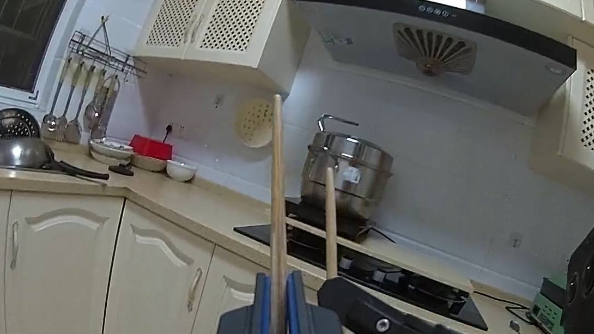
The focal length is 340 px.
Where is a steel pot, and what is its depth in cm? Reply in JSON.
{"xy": [361, 165], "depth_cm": 98.1}
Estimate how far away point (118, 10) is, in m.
1.296
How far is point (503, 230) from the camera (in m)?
1.077
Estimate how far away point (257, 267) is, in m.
0.863
